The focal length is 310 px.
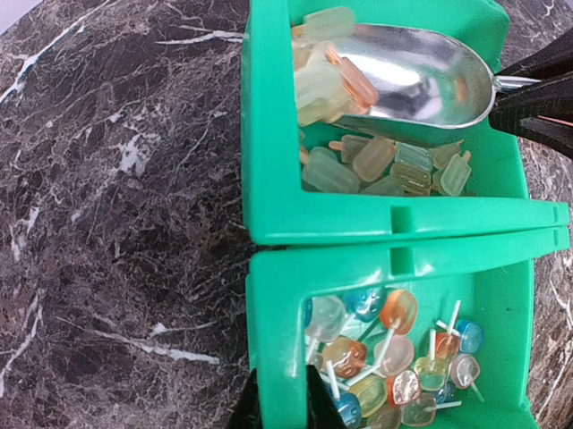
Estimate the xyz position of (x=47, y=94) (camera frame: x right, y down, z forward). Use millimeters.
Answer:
(-188, -98, 186)

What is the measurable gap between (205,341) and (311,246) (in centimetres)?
13.8

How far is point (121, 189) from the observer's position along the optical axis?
0.181 m

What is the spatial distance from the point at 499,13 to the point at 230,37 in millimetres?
182

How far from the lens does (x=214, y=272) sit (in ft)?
0.584

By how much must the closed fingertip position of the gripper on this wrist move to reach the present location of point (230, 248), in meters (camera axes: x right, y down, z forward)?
(-0.031, -0.035, 0.089)

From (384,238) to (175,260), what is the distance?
142 millimetres

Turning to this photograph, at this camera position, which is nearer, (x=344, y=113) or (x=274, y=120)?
(x=274, y=120)

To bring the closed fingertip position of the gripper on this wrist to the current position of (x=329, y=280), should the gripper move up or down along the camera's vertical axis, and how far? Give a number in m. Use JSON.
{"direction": "up", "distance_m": 0.041}

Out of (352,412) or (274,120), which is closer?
(274,120)

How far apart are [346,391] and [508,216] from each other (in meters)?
0.107

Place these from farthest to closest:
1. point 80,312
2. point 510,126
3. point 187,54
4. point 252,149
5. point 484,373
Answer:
1. point 187,54
2. point 80,312
3. point 484,373
4. point 510,126
5. point 252,149

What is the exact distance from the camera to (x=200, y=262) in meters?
0.178

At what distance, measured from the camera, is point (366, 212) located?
0.213 ft

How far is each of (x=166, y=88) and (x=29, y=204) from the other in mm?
134

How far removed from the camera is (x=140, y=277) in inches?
6.85

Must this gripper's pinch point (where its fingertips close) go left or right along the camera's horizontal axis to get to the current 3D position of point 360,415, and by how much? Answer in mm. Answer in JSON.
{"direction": "right", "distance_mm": 38}

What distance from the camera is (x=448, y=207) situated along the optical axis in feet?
0.234

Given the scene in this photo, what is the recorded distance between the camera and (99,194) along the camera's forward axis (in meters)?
0.179

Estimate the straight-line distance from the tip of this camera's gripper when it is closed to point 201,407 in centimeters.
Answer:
11.2

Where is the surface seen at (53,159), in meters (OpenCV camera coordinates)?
(-0.164, -0.041, 0.180)

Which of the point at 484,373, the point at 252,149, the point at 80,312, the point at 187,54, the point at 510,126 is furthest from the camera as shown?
the point at 187,54

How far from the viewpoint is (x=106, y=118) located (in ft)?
0.613

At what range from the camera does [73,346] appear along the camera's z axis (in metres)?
0.163

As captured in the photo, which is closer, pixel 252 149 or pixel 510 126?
pixel 252 149

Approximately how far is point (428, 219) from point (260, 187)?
4.2 centimetres

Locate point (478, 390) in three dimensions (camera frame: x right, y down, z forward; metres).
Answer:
(0.129, 0.112, 0.146)
